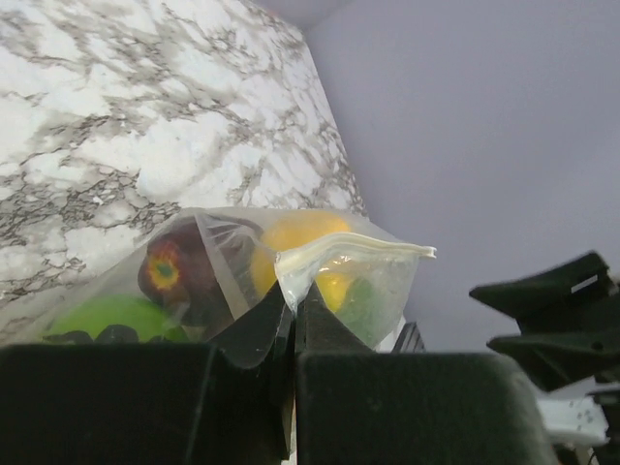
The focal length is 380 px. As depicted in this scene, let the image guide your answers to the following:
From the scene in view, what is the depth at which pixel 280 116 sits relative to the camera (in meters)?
0.637

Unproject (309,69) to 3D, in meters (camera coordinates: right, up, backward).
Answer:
(-0.007, 0.367, -0.825)

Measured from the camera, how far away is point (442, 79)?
2.595 ft

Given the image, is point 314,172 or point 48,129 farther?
point 314,172

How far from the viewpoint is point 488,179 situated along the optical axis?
799 millimetres

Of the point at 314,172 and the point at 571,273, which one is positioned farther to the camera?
the point at 314,172

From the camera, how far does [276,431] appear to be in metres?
0.072

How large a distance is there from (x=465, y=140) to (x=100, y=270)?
2.432ft

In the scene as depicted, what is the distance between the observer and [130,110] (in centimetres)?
36.4

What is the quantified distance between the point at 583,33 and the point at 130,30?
758 mm

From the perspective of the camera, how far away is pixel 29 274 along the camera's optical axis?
251 mm

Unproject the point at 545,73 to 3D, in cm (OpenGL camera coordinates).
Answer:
(44.6, 31.4, -71.7)

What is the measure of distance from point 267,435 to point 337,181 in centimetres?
73.2

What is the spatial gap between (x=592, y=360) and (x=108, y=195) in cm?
42.8

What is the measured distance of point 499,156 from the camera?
2.565 feet

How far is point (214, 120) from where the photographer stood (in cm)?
47.5

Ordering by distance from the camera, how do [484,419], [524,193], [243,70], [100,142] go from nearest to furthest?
[484,419], [100,142], [243,70], [524,193]

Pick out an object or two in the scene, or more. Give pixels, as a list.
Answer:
- whitish closure strip (349, 240)
- clear zip-top plastic bag (223, 262)
